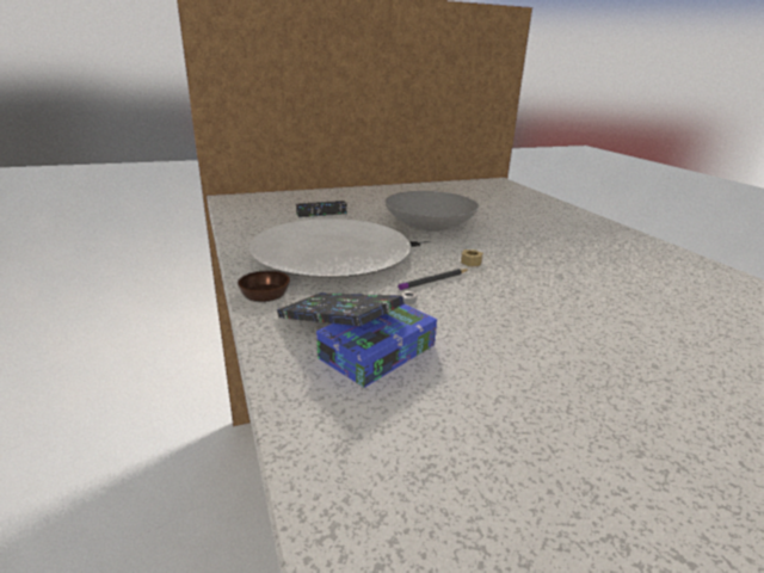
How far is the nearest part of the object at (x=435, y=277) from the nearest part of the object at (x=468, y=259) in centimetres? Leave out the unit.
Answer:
2.0
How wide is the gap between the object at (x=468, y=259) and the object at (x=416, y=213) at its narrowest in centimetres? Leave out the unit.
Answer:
9.0
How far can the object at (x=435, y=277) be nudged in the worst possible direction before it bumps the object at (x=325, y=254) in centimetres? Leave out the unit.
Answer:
3.8
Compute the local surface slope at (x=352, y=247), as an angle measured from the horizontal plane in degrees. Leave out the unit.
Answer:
0
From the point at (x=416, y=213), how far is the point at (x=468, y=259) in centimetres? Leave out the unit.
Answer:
25.6
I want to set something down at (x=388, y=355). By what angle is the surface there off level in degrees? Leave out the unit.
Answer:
89
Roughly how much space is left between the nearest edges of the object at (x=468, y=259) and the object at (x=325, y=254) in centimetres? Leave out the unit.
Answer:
8.3
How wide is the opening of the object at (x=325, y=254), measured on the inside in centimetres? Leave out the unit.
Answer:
25.8
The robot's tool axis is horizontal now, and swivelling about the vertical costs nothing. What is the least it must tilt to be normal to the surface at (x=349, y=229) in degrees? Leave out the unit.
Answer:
69
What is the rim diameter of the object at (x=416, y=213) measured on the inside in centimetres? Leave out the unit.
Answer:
17.6
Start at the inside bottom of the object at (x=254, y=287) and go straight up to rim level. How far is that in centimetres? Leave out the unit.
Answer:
1.7
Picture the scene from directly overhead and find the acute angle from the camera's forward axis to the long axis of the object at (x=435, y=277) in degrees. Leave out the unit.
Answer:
56
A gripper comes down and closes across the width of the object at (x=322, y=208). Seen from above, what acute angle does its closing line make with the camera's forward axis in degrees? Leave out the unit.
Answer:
20
